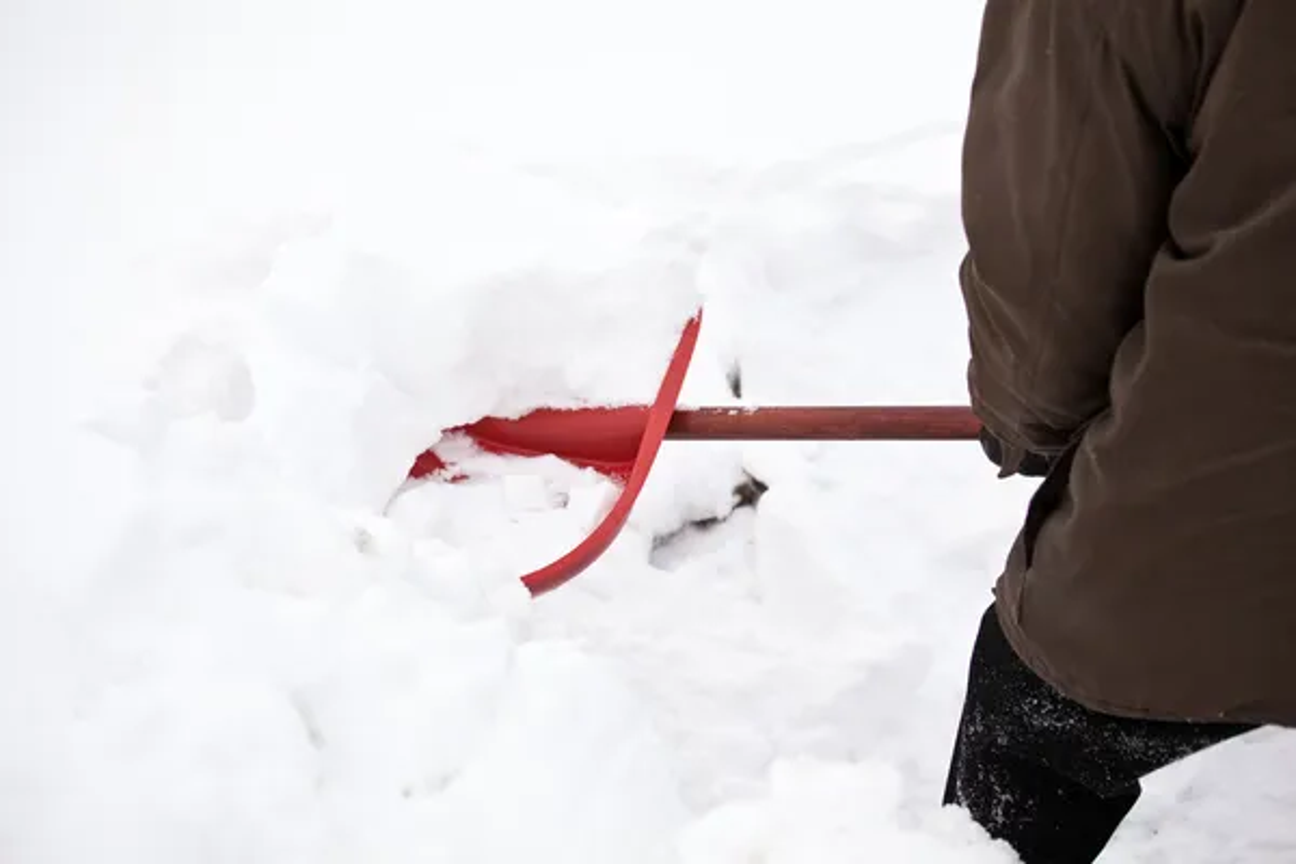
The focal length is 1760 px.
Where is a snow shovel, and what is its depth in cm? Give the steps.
Pixel: (662, 422)
Edges: (411, 478), (968, 409)
Size in the image = sqrt((968 - 411)^2 + (478 - 409)^2) = 561 px
Real size ≈ 64.9 cm
Distance from the camera = focal length * real size / size in the image = 1760 * 64.9 / 561 = 203.6 cm
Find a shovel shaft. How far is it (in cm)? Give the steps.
Pixel: (826, 424)
Edges: (670, 424), (979, 422)
Size in the image = sqrt((979 - 670)^2 + (424 - 422)^2) = 309 px
Real size ≈ 34.5 cm
Distance from the camera = focal length * real size / size in the image = 1760 * 34.5 / 309 = 196.5 cm
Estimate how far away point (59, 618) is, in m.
1.543
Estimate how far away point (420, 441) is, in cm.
208.3
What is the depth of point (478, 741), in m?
1.557
